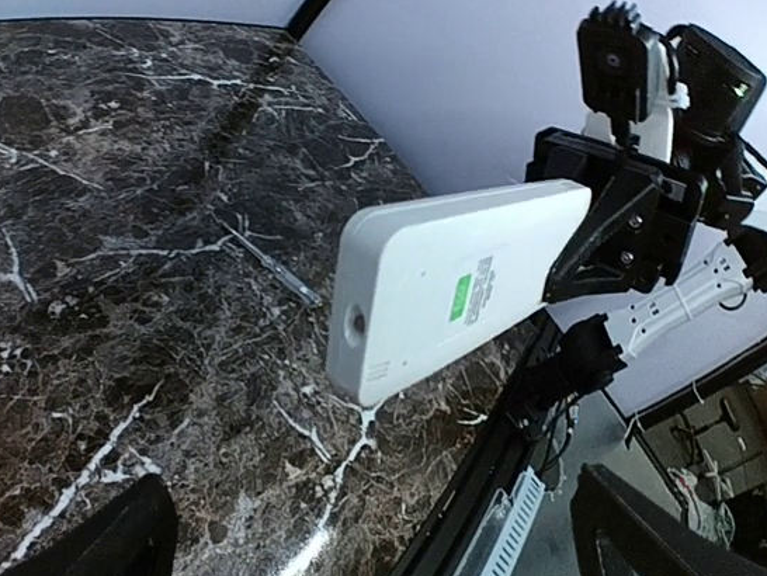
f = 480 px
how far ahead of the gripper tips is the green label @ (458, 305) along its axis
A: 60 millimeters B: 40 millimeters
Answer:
A: 60 millimeters
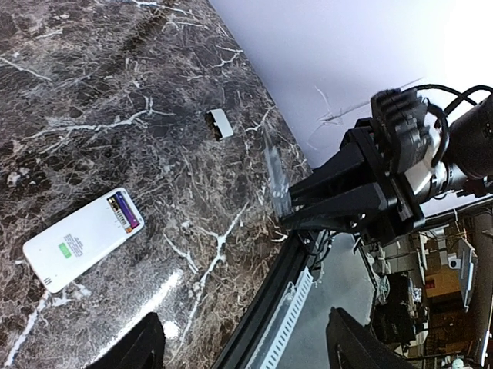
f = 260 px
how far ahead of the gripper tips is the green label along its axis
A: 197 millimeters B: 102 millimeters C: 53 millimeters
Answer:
B: 102 millimeters
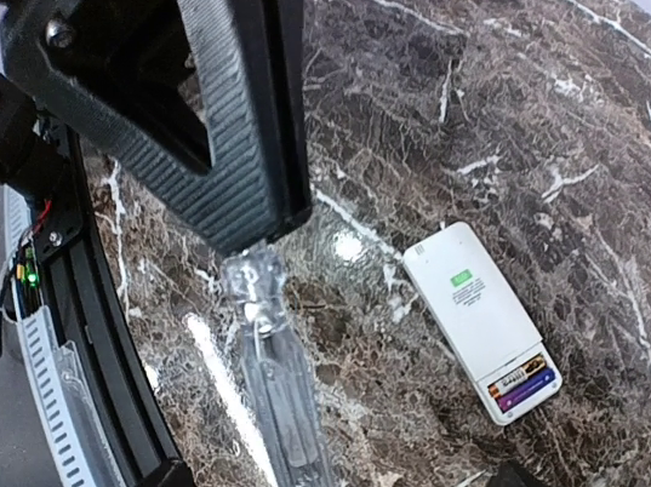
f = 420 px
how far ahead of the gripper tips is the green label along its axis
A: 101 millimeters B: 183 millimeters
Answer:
B: 183 millimeters
